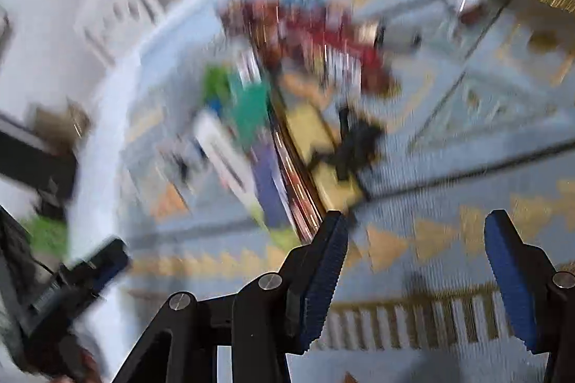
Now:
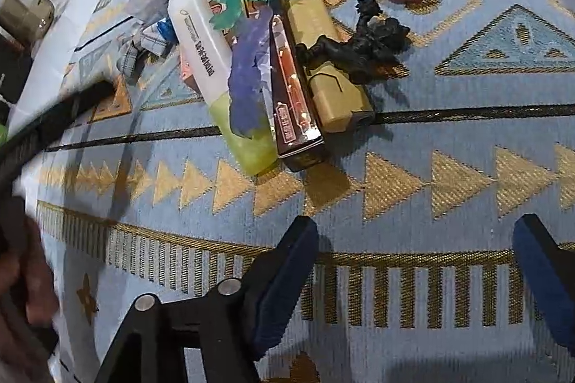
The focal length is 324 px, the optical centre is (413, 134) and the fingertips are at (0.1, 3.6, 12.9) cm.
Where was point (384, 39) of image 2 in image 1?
[361, 135]
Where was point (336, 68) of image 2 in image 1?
[330, 167]
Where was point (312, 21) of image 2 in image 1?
[306, 129]
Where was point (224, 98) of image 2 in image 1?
[256, 206]
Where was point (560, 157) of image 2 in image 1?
[515, 204]
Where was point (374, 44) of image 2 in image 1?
[354, 143]
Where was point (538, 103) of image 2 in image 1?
[492, 159]
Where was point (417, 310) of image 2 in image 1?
[419, 335]
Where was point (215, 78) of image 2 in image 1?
[246, 193]
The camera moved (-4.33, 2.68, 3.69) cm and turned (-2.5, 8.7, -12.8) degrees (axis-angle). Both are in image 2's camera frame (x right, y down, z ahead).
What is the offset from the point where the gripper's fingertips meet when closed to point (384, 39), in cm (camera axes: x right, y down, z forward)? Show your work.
In image 1: (361, 135)
Lens distortion: small
Without the rotation = (361, 135) rotated by (2.5, -8.7, 12.8) degrees = (312, 103)
Disparity in x = 312 - 384 = -72 px
Pixels from centre = 312 - 413 = -101 px
Depth = (focal length * move right - pixels from centre * move ahead) / disparity = (324 * (-4.33) - (-101) * 3.69) / (-72) = (-1402.92 - (-372.69)) / (-72) = -1030.23 / (-72) = 14.3 cm
Right of the camera: about -1.3 cm
Down from the camera: about -4.4 cm
From the fingertips = (right, down, depth) - fingertips = (-1.3, -4.4, 14.3) - (0.1, 3.6, 12.9) = (-1.4, -8.0, 1.4) cm
Between the fingers? no
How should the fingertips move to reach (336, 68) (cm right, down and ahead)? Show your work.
In image 1: (330, 167)
Lens distortion: small
Without the rotation = (330, 167) rotated by (2.5, -8.7, 12.8) degrees = (272, 128)
Disparity in x = 272 - 336 = -64 px
Pixels from centre = 272 - 413 = -141 px
Depth = (focal length * move right - pixels from centre * move ahead) / disparity = (324 * (-4.33) - (-141) * 3.69) / (-64) = (-1402.92 - (-520.29)) / (-64) = -882.63 / (-64) = 13.8 cm
Right of the camera = (x - centre x) * depth / focal length = (336 - 413) * 13.8 / 324 = -3.3 cm
Down from the camera = (y - centre y) * depth / focal length = (68 - 134) * 13.8 / 324 = -2.8 cm
From the fingertips = (right, down, depth) - fingertips = (-3.3, -2.8, 13.8) - (0.1, 3.6, 12.9) = (-3.4, -6.4, 0.9) cm
Between the fingers? no
